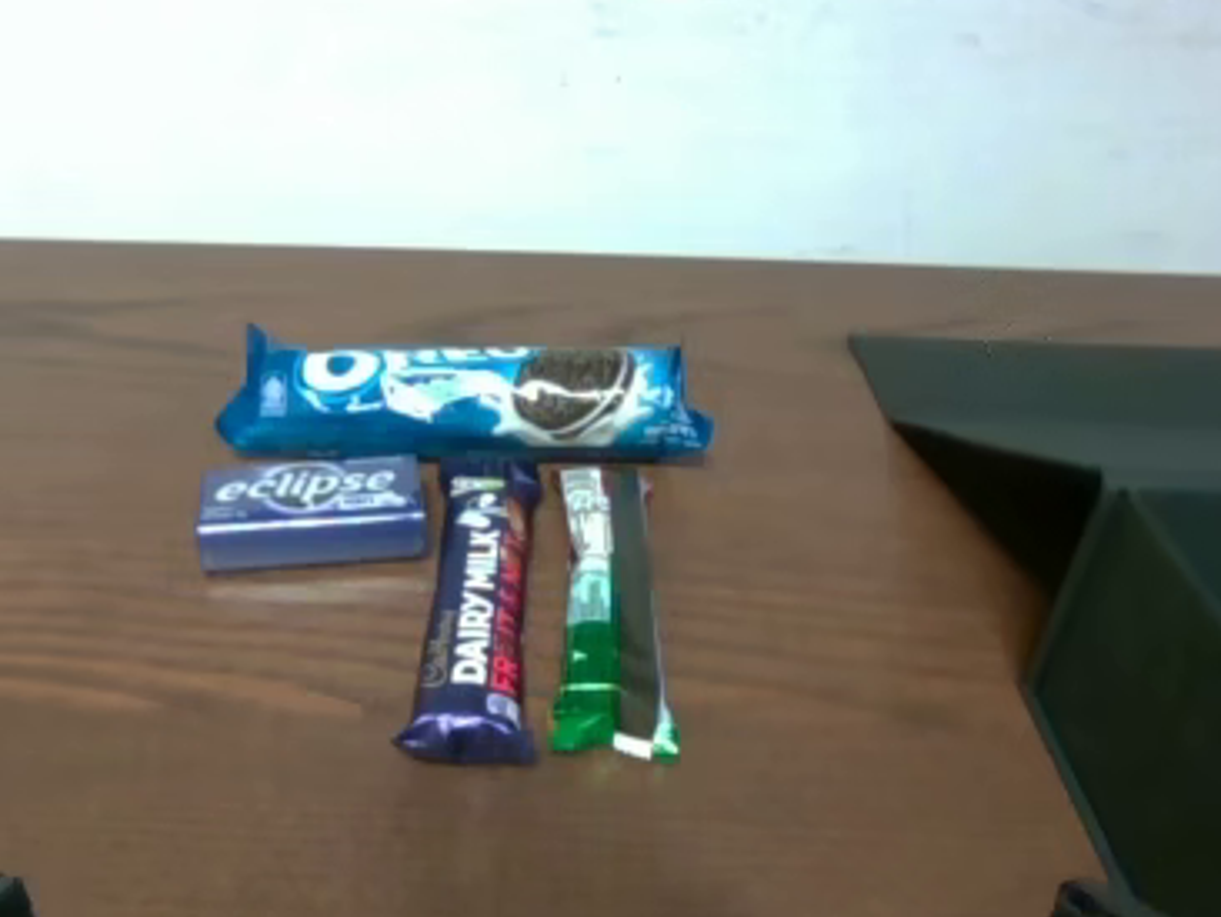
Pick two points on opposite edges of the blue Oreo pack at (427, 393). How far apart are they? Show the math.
Actual size ≈ 17.0 cm
Edge pixels: (238, 391), (682, 396)
Size in pixels = √((682 - 238)² + (396 - 391)²) = 444 px
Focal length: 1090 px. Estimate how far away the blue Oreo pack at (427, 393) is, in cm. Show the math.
Depth = focal length × actual size / size in pixels = 1090 × 17.0 / 444 = 41.7 cm
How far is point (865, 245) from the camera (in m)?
0.633
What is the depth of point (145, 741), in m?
0.321
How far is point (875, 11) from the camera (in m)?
0.561
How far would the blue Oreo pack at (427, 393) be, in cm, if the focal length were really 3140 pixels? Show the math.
Depth = focal length × actual size / size in pixels = 3140 × 17.0 / 444 = 120.2 cm
